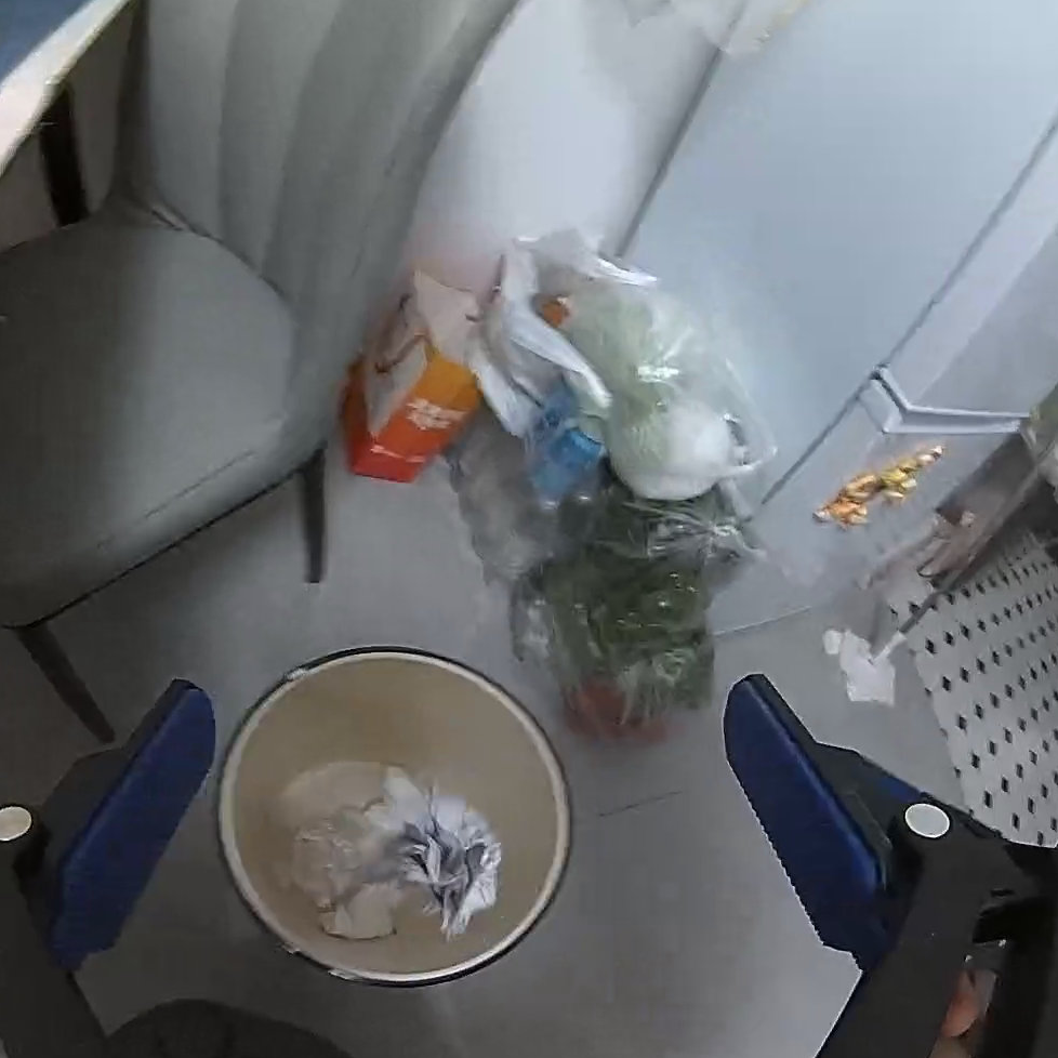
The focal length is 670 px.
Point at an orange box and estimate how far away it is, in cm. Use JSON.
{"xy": [414, 392], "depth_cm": 92.4}
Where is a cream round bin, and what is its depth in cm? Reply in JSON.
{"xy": [421, 714], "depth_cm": 52.6}
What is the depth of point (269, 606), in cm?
90.4
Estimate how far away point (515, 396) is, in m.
0.89
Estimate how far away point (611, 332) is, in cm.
77.1
